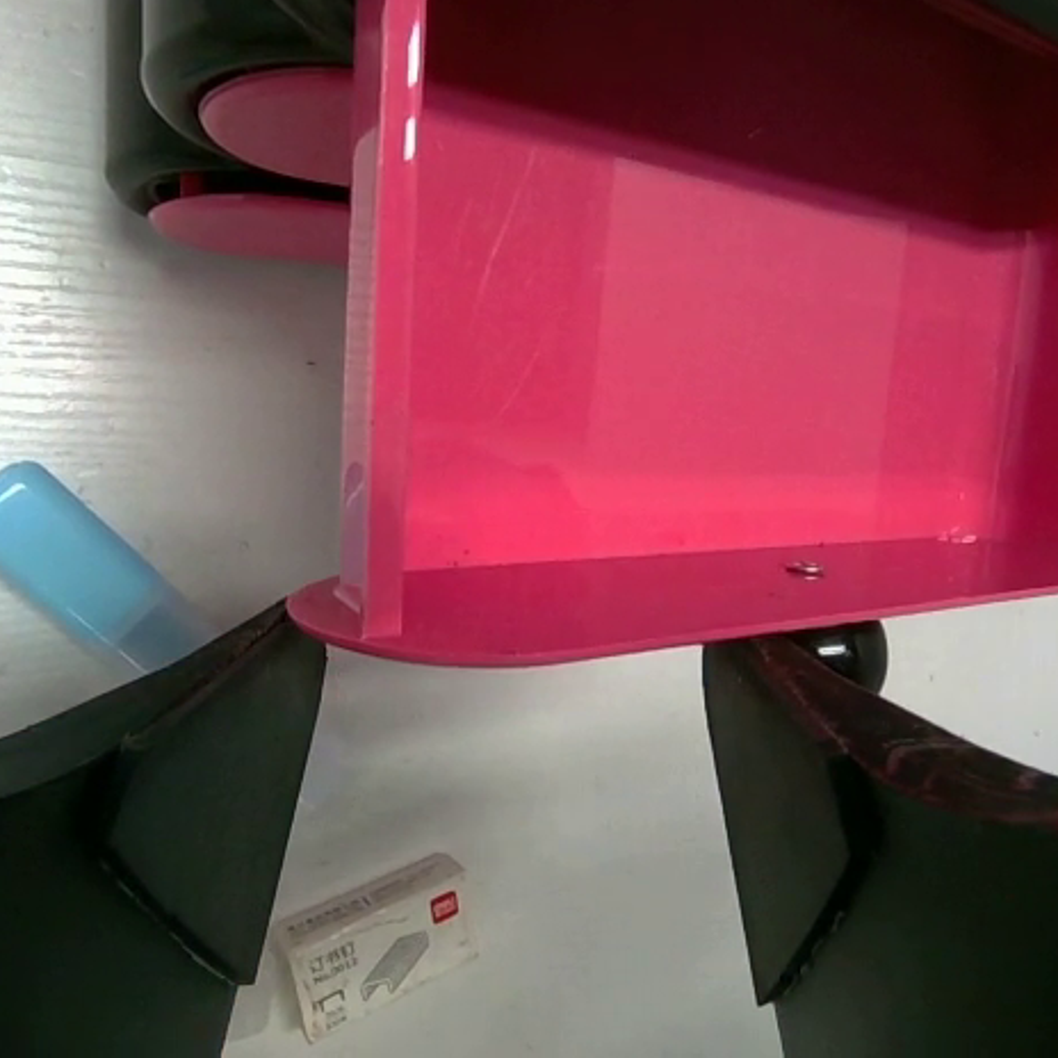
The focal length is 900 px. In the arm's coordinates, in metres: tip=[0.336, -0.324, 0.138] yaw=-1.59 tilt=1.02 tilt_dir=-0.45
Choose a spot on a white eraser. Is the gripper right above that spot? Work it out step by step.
White eraser: pixel (384, 938)
Going straight down, the gripper lands at: (509, 620)
Error right in the picture ≈ 0.027 m (as if seen from straight overhead; perspective puts the point's pixel left of the landing spot)
Error up in the picture ≈ -0.104 m
Picture right, in the arm's axes = (cos(yaw), sin(yaw)) = (cos(-1.59), sin(-1.59)) = (-0.019, -1.000)
Picture up, in the arm's axes = (-sin(yaw), cos(yaw)) = (1.000, -0.019)
Move = error right × picture right + error up × picture up = 0.027 × (-0.019, -1.000) + (-0.104) × (1.000, -0.019) = (-0.105, -0.025) m
Goal = tip + move = (0.336, -0.324) + (-0.105, -0.025) = (0.231, -0.349) m
Distance to move = √((-0.105)² + (-0.025)²) = 0.108 m
Lined up (within 0.02 m)? 0.108 ≥ 0.02, so no
